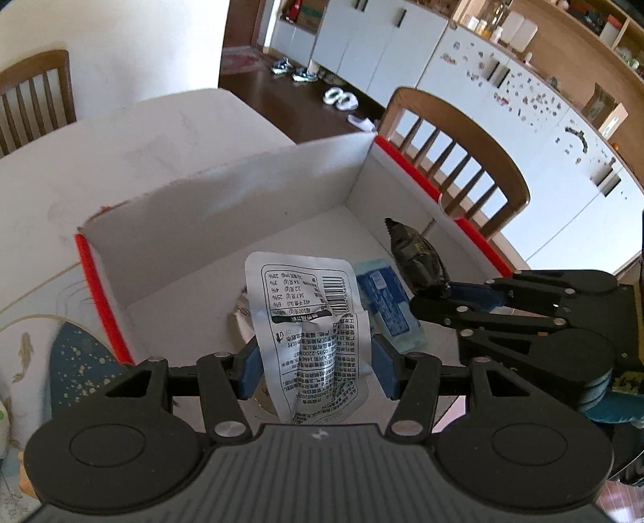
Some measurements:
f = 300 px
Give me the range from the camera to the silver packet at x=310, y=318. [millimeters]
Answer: 135
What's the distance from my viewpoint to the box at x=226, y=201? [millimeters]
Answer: 221
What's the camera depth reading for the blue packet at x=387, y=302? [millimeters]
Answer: 284
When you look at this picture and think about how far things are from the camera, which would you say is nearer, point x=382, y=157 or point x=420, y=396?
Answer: point x=420, y=396
